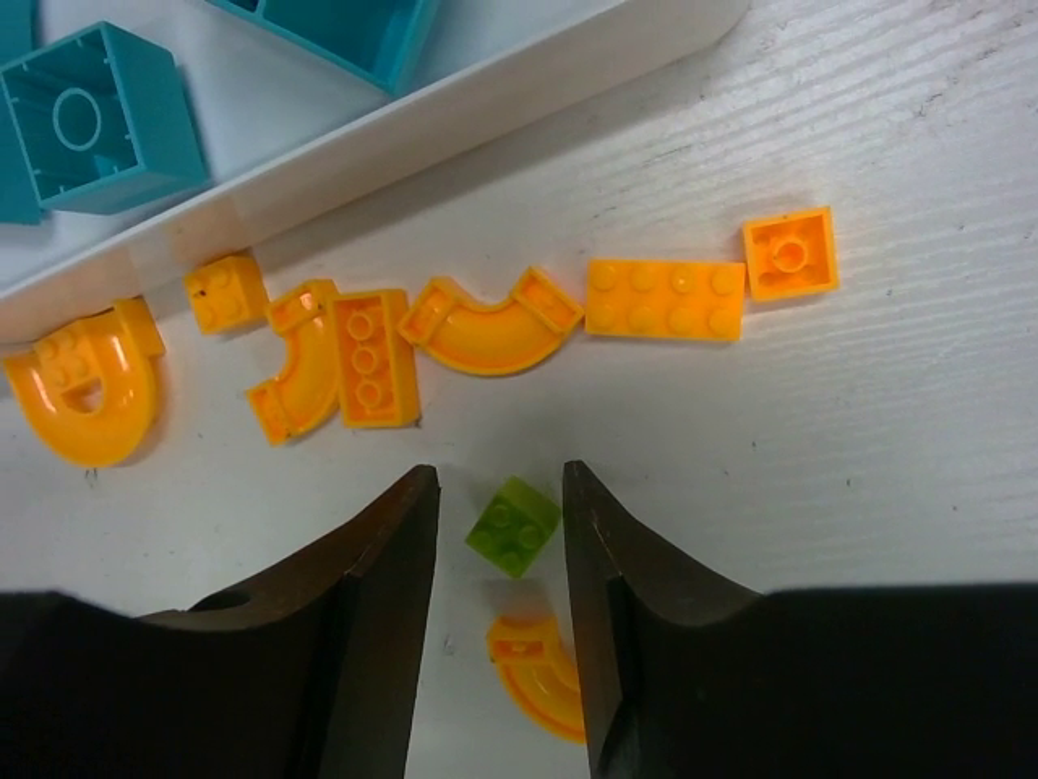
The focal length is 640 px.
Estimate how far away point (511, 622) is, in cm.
16.2
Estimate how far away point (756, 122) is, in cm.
13.0
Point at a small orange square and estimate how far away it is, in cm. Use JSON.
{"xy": [790, 247], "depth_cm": 12.5}
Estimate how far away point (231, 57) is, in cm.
15.3
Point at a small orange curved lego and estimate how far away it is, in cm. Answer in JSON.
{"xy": [477, 340], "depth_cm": 14.8}
